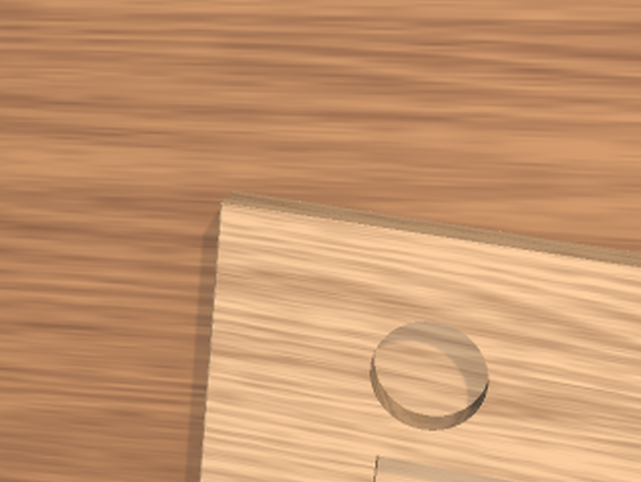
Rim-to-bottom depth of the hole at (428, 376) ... 7mm
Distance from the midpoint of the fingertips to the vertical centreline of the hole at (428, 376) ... 12mm
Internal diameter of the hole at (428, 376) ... 27mm
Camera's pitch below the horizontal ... 69 deg
